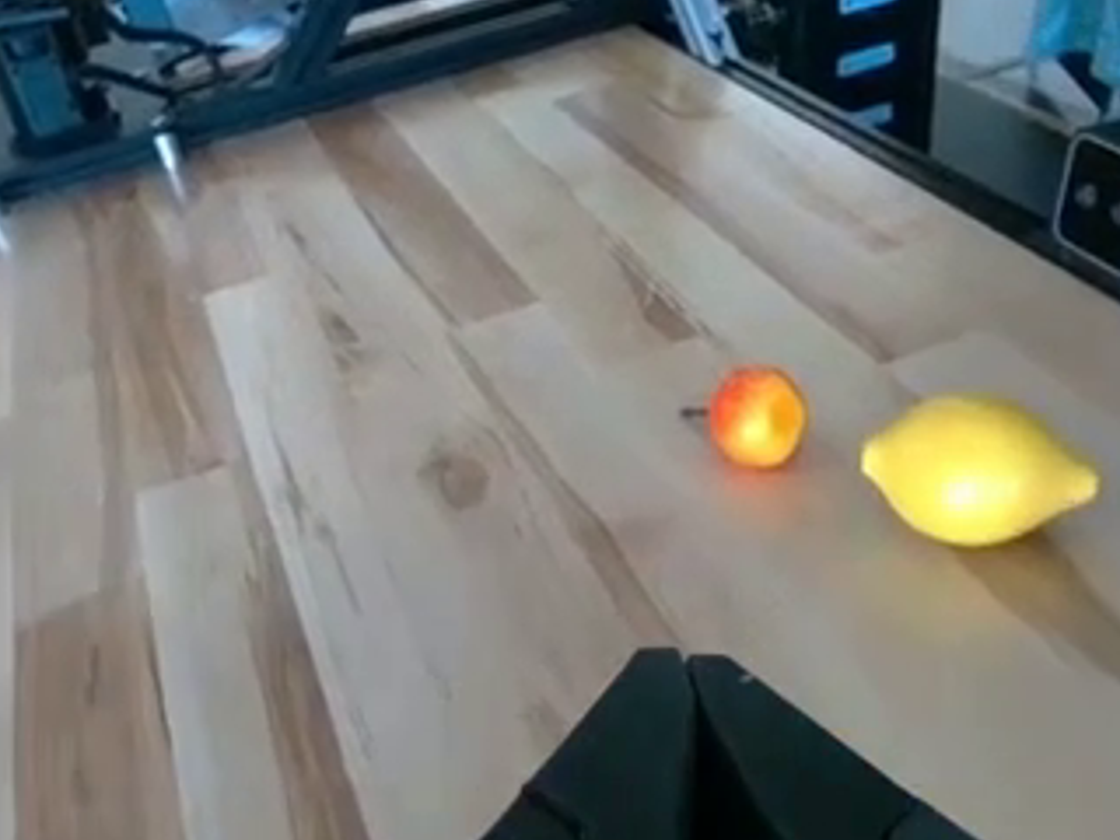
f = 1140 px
closer to viewer the yellow lemon vs the small orange fruit: yellow lemon
width of the small orange fruit (mm): 32
the yellow lemon_width (mm): 46
